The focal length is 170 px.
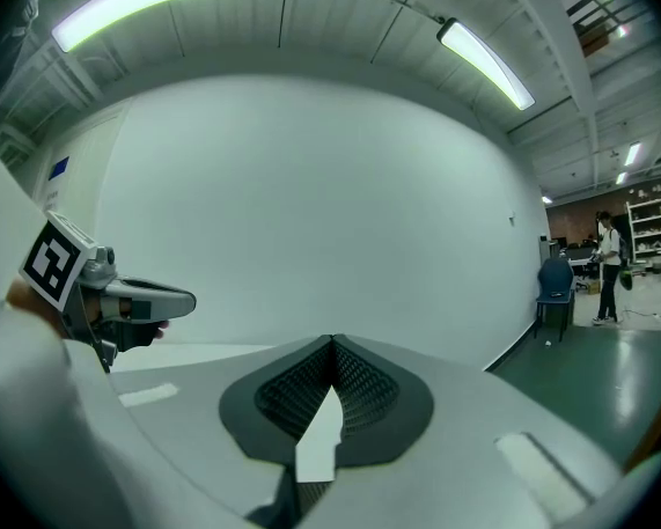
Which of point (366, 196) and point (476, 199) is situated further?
point (476, 199)

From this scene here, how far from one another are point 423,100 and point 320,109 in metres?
0.894

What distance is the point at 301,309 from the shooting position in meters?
0.668

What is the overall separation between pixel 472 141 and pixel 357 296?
1609 mm

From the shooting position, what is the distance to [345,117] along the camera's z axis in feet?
2.483

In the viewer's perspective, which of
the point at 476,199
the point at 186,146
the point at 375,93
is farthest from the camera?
the point at 476,199

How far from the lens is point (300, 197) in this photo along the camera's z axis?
2.259ft

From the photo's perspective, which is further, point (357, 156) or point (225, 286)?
point (357, 156)

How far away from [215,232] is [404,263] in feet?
2.706

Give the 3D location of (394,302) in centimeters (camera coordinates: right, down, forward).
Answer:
(29.1, 17.7, 76.9)

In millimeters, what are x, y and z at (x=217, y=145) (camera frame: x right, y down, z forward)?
(-519, -531, 615)

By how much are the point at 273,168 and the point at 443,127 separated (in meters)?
1.262

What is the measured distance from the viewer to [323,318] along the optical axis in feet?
2.256

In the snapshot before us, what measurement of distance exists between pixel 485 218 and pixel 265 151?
56.87 inches

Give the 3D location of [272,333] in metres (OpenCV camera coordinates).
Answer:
(-0.221, 0.267, 0.636)

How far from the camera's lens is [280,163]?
67.5 centimetres

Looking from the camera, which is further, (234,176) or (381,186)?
(381,186)

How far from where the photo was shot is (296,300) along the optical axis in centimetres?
66.5

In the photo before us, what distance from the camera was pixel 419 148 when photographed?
0.858 metres

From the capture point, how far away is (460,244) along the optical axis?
0.889 m

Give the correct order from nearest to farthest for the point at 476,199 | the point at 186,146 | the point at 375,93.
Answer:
1. the point at 186,146
2. the point at 375,93
3. the point at 476,199

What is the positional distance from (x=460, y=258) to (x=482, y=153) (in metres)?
1.065

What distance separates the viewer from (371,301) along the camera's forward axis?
74.2 cm
